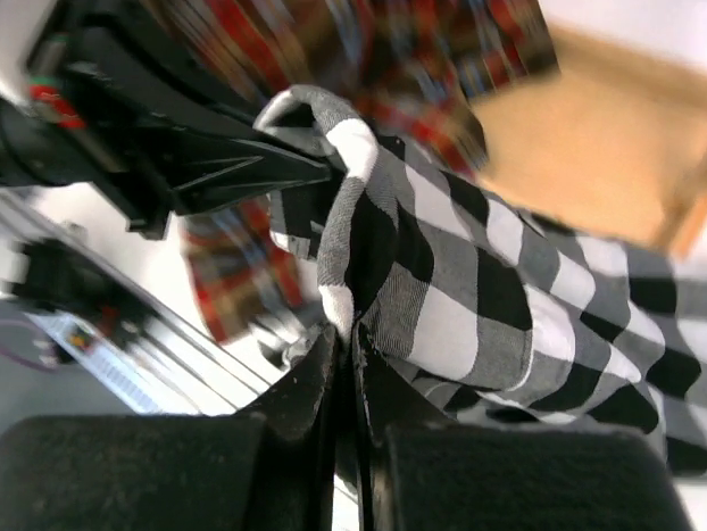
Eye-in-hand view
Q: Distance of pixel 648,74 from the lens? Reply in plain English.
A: The z-distance from the camera to pixel 648,74 is 50.6 centimeters.
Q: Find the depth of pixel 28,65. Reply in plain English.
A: Measured from the camera, pixel 28,65 is 16.9 centimeters away.
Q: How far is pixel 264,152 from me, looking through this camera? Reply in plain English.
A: Pixel 264,152 sits 22.0 centimeters from the camera.
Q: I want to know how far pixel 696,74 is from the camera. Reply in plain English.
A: The depth of pixel 696,74 is 48.0 centimeters.
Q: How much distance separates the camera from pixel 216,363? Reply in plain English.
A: Pixel 216,363 is at a depth of 57.1 centimeters.
